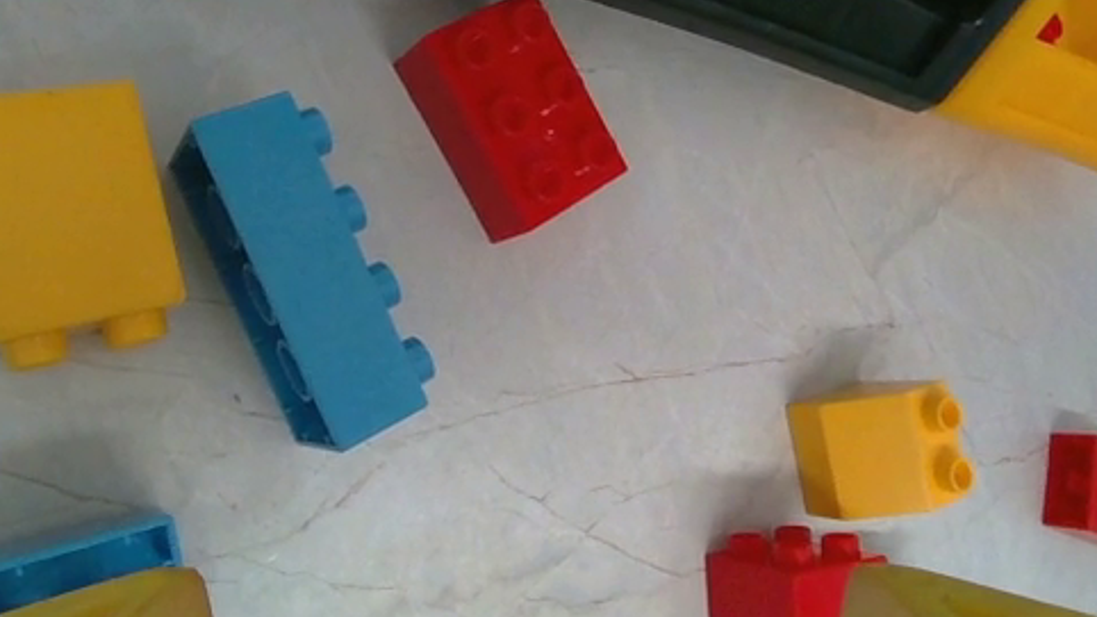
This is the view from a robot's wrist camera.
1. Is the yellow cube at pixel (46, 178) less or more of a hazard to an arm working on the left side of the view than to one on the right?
More
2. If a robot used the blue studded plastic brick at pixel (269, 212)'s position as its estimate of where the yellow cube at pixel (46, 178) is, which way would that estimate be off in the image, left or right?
Right
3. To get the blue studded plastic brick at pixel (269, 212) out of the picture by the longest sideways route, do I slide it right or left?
Right
